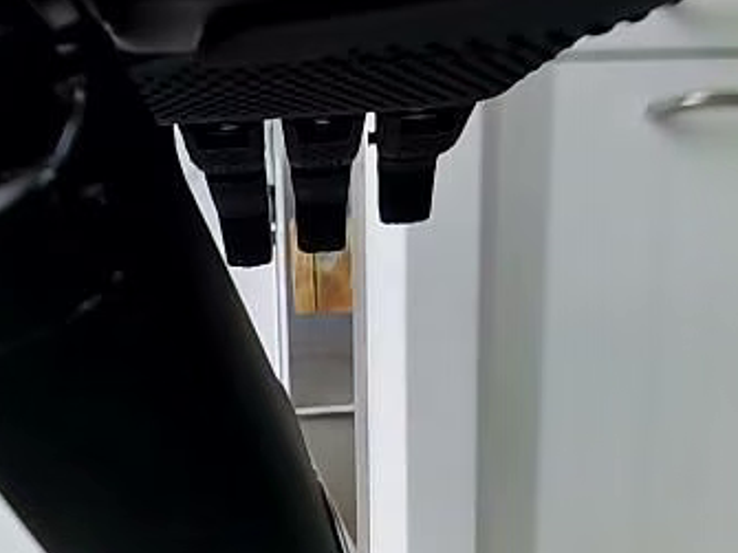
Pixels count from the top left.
pixel (x=686, y=507) range from camera (centimetres) ... 40.9
est. distance pixel (x=587, y=219) to pixel (x=47, y=490) (centimetres) ... 35.7
pixel (x=606, y=527)-pixel (x=47, y=490) closer to camera ... pixel (x=47, y=490)
line length pixel (x=686, y=507) to pixel (x=551, y=465) (centimetres) ... 8.7
depth of pixel (x=135, y=549) (centimetres) ... 6.4
